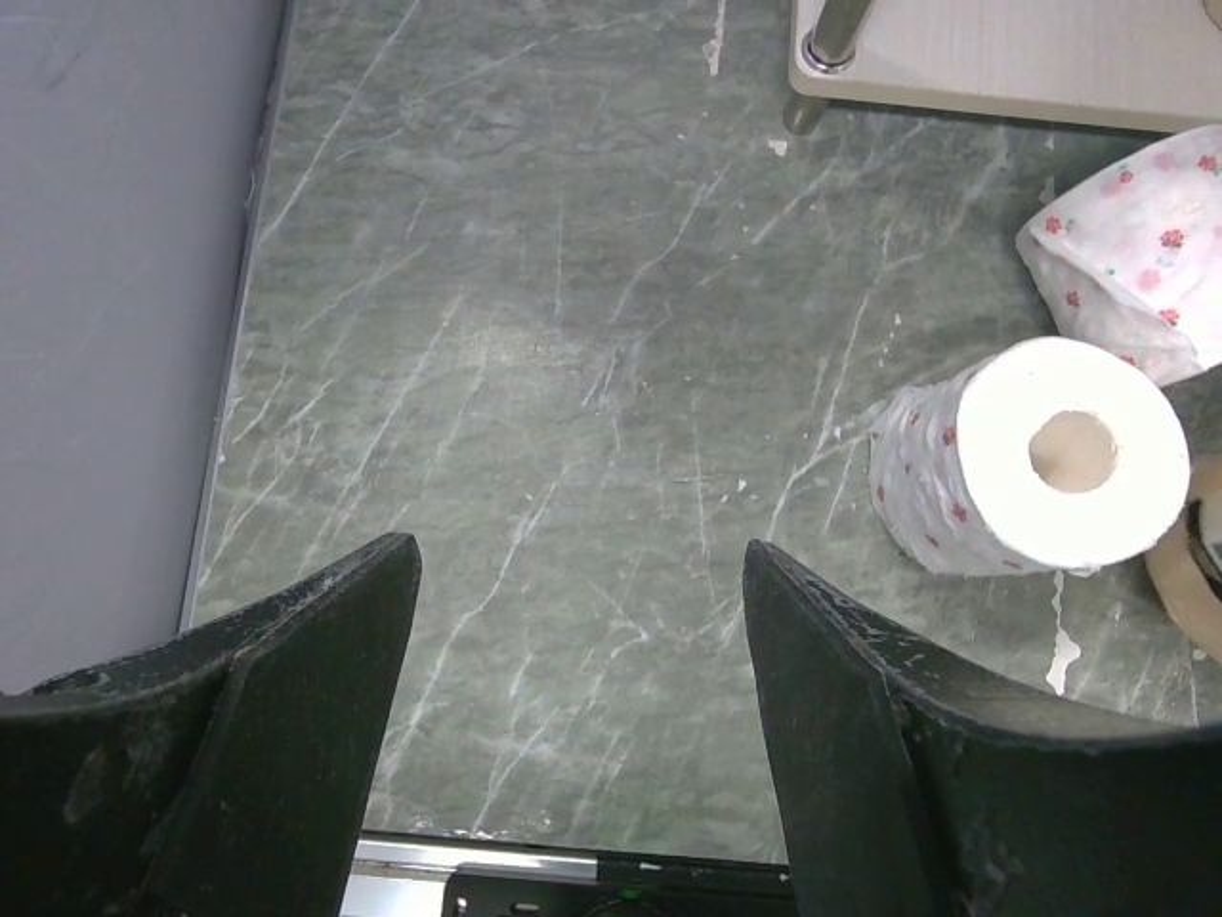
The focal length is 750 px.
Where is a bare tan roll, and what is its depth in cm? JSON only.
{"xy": [1186, 593], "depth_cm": 40.7}
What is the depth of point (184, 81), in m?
0.409
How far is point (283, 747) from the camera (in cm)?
8.3
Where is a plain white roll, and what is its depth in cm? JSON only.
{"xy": [1033, 463], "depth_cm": 34.9}
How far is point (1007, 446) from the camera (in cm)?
33.5
